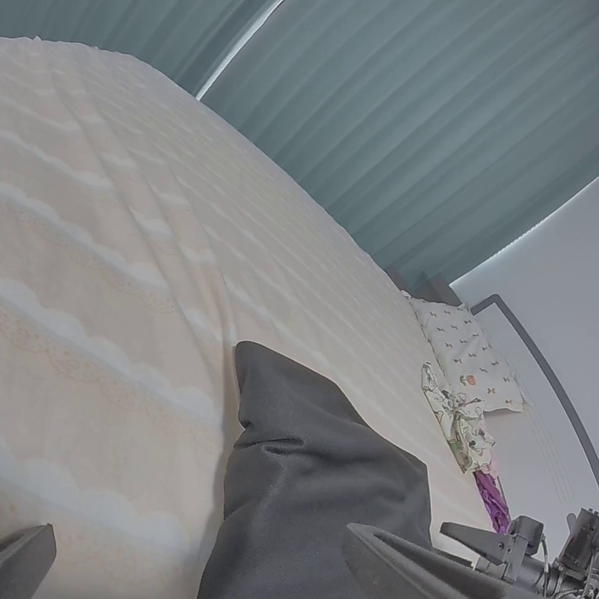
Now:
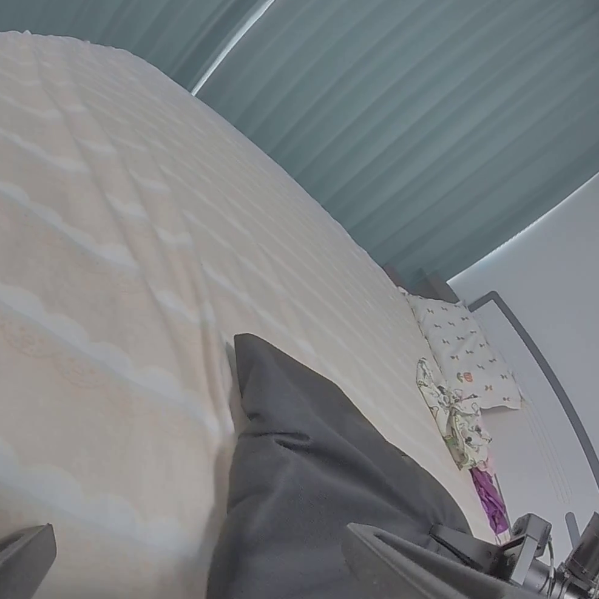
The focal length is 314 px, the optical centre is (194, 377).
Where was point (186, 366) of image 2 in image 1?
[216, 384]
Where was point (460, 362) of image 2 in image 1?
[463, 365]
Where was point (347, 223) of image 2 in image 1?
[350, 227]
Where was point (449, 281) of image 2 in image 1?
[451, 284]
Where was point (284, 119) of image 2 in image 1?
[288, 124]
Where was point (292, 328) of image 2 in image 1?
[307, 340]
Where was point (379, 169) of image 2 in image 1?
[382, 174]
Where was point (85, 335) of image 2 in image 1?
[125, 357]
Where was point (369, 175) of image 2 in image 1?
[373, 180]
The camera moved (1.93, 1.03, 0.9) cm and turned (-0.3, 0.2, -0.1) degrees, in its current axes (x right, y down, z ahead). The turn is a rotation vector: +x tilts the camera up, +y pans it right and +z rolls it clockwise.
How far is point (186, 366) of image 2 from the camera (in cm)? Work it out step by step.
Match in image 1: (216, 384)
Lens distortion: small
Without the rotation = (216, 384) rotated by (0.3, -0.2, 0.1) degrees = (215, 382)
Parallax in x = 215 - 186 = 29 px
Pixels from centre = 215 - 194 = 21 px
Depth = (focal length · move right - pixels from centre · move ahead) / parallax = (314 · 1.93 - 21 · 0.9) / 29 = (606.02 - 18.9) / 29 = 587.12 / 29 = 20.2 cm
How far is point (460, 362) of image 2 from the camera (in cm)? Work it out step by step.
Match in image 1: (463, 365)
Lens distortion: too large to triangulate
Depth by eye ≈ 107.7 cm
